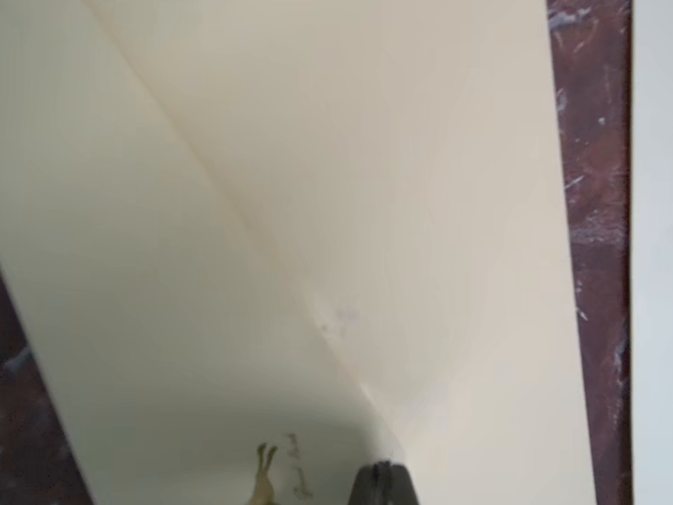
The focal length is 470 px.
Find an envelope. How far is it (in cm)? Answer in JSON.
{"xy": [235, 61], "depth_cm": 8.2}
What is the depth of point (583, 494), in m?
0.130
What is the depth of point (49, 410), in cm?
8.0
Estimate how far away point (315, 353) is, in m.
0.095
